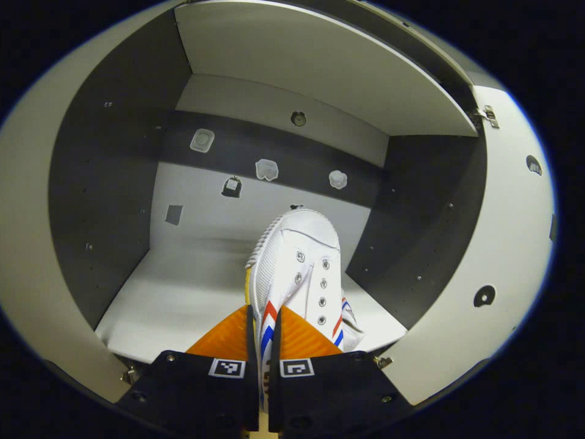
Q: In three-dimensional space, how far apart are the shoe cabinet at <118, 183> and the bottom shelf at <179, 299>? (Unit: cm)
A: 20.0
Q: Estimate the camera's range to the spot at pixel <264, 180>. (Unit: cm)
A: 34.5
Q: how much deeper in the frame is the spot at pixel <360, 152> than the spot at pixel <216, 277>
(Unit: cm)
A: 6.2
Q: Which is more close to camera, the bottom shelf at <179, 299> or the shoe cabinet at <118, 183>?
A: shoe cabinet
Q: I'm trying to figure out if the spot at pixel <250, 87> or the spot at pixel <336, 178> is closer to the camera. Which?
A: spot at pixel <250, 87>
Q: Figure out whether the spot at pixel <405, 298> or the spot at pixel <136, 136> is nearer the camera.
A: spot at pixel <136, 136>
